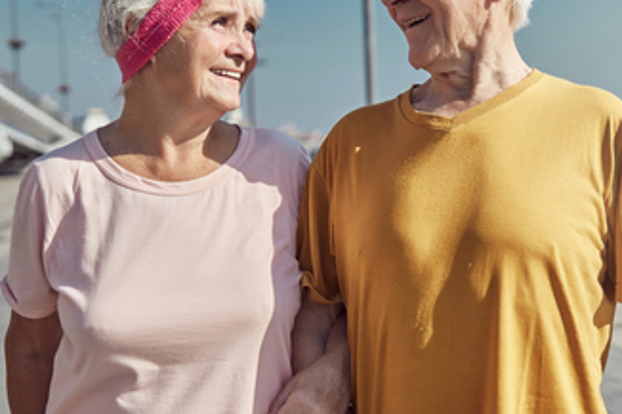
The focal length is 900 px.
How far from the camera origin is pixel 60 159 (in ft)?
6.16

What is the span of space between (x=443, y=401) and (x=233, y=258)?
0.48 metres

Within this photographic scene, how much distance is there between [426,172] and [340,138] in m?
0.27

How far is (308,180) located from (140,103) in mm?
372

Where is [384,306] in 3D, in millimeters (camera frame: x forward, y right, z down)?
(1706, 139, 187)

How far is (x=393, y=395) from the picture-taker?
1713 millimetres

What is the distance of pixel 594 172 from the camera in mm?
1626

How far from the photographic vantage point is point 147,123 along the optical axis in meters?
1.91

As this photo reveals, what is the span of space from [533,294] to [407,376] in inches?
11.3

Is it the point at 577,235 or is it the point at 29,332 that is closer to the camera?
the point at 577,235

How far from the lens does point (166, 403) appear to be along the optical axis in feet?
5.75

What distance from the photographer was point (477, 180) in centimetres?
163

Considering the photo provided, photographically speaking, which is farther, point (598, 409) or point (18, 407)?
point (18, 407)

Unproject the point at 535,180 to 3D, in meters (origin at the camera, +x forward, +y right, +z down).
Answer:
(1.61, 0.41, -0.05)

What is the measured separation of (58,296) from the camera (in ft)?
6.21

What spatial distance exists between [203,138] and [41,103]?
54.8 meters

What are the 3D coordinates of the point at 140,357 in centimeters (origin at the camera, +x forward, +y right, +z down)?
(174, -31, 28)

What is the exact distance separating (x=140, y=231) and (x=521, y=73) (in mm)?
816

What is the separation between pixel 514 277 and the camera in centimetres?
159

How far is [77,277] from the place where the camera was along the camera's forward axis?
180 centimetres
